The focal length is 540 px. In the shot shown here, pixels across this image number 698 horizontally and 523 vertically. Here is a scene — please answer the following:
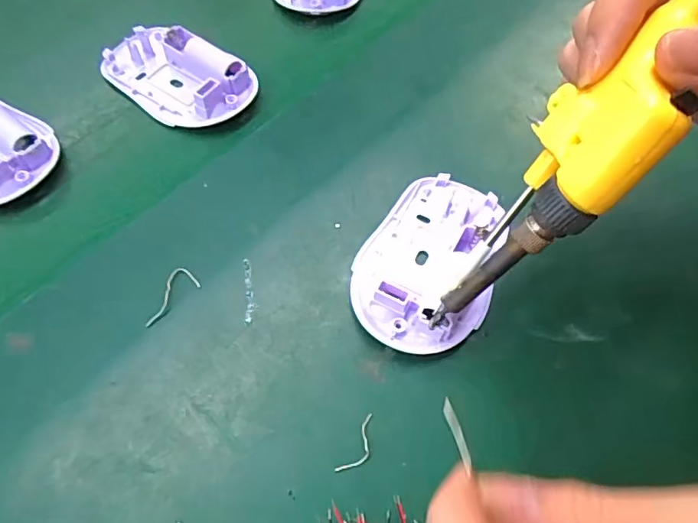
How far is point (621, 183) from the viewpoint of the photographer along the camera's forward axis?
0.531 feet

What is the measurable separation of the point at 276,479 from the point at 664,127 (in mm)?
180

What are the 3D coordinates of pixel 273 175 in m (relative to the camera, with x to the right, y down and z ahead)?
(-0.039, -0.045, 0.283)

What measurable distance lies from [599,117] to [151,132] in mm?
230

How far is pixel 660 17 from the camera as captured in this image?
163 millimetres

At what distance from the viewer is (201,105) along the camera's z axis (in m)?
0.297

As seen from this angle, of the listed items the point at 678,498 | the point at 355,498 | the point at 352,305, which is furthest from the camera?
the point at 352,305

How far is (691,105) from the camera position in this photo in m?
0.151

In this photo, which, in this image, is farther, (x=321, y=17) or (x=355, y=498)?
(x=321, y=17)

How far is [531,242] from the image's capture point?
186mm

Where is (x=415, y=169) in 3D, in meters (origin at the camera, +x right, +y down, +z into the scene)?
(0.035, -0.048, 0.284)

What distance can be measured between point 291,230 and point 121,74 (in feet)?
0.487

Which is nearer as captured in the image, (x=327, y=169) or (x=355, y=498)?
(x=355, y=498)

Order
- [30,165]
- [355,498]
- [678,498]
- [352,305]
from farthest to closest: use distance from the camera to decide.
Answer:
[30,165] → [352,305] → [355,498] → [678,498]

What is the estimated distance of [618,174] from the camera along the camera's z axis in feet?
0.529

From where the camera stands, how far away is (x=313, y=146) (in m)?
0.295

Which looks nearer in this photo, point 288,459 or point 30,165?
point 288,459

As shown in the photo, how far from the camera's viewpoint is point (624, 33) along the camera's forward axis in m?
0.164

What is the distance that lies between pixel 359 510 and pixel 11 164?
0.233 metres

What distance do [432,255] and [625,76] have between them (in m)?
0.118

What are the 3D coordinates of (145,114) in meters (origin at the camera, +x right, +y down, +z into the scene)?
(-0.114, -0.082, 0.304)

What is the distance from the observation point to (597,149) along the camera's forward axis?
6.50 inches
